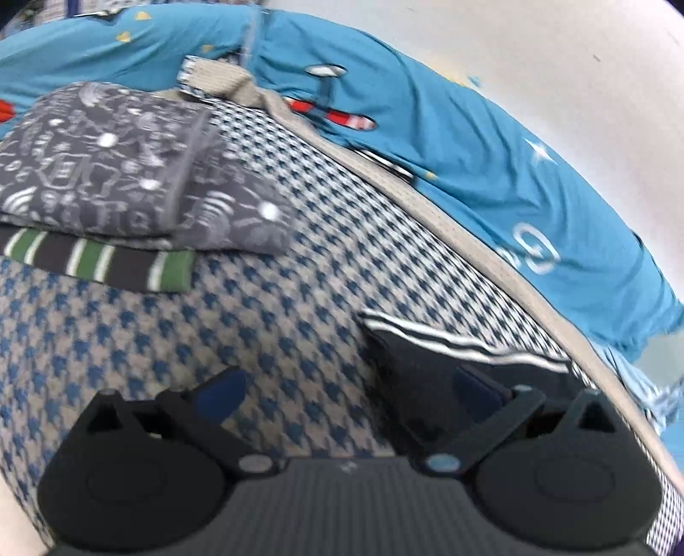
### Give the 3D distance separating the spot at pixel 414,161 and the spot at pixel 282,413. Answer in a sentence.
Between the spot at pixel 414,161 and the spot at pixel 282,413, the distance is 35.7 centimetres.

### Give the 3D distance separating the spot at pixel 267,409 and the spot at pixel 543,167. Answer in a sentence.
Between the spot at pixel 267,409 and the spot at pixel 543,167, the distance is 42.3 centimetres.

### Give the 3D distance separating the spot at pixel 540,412 and the spot at pixel 155,255. Answer in a sentence.
Between the spot at pixel 540,412 and the spot at pixel 155,255, the distance is 26.2 centimetres.

### Which is closer: the spot at pixel 155,255, the spot at pixel 414,161? Answer in a sentence.
Between the spot at pixel 155,255 and the spot at pixel 414,161, the one that comes first in depth is the spot at pixel 155,255.

